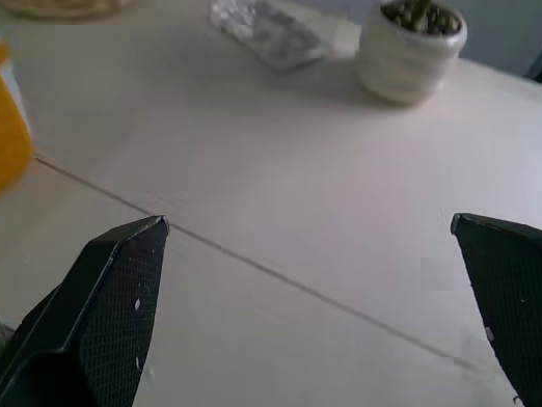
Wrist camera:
Prompt: I'm wondering how far pixel (87,338) is from pixel (246,297). Measure in m. Use a full sentence.
Response: Pixel (246,297) and pixel (87,338) sit about 0.209m from each other.

Prompt: Who is nearer to the camera, pixel (396,27) or pixel (108,268)? Use a full sentence.
Response: Out of pixel (396,27) and pixel (108,268), closest to the camera is pixel (108,268).

Prompt: Measure the straight-line distance from pixel (109,289) to pixel (108,268). Measure in m. Use a full sentence.
Response: Going straight from pixel (109,289) to pixel (108,268) covers 0.004m.

Prompt: Who's closer to the camera, pixel (87,338) or pixel (246,297)? Use a full sentence.
Response: In the depth comparison of pixel (87,338) and pixel (246,297), the closer one is pixel (87,338).

Prompt: depth from camera for pixel (382,344)
Measure in m. Use a full sentence.
Response: Pixel (382,344) is at a depth of 0.259m.

Prompt: Compute the depth of pixel (109,289) in camera coordinates. Measure in m. Use a full sentence.
Response: The distance from the camera to pixel (109,289) comes out to 0.066m.

Prompt: Pixel (368,352) and pixel (382,344): distance in m? Use a full sentence.
Response: The distance separating pixel (368,352) and pixel (382,344) is roughly 0.012m.

Prompt: depth of pixel (368,352)
Measure in m. Use a full sentence.
Response: The camera depth at pixel (368,352) is 0.254m.

